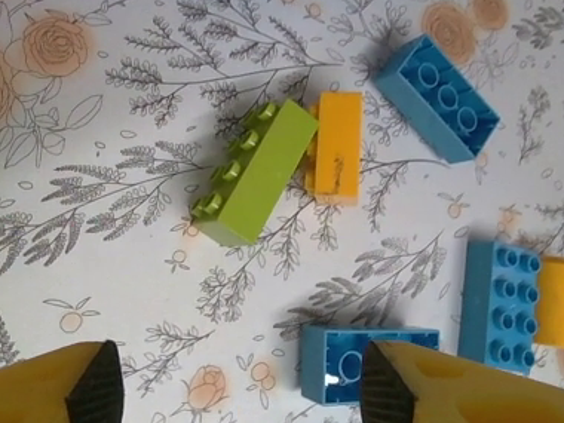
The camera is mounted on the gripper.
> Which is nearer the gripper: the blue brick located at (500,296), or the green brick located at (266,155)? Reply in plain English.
Closer one's the green brick.
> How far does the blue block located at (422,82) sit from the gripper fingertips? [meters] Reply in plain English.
It measures 0.230 m.
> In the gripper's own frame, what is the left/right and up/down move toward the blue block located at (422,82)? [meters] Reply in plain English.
You'd move 0.094 m right and 0.021 m down.
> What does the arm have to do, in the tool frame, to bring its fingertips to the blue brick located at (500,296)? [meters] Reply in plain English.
Move the gripper 0.135 m right, 0.120 m down and 0.163 m forward.
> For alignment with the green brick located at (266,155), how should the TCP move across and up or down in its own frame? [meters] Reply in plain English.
It's 0.013 m right and 0.033 m down.
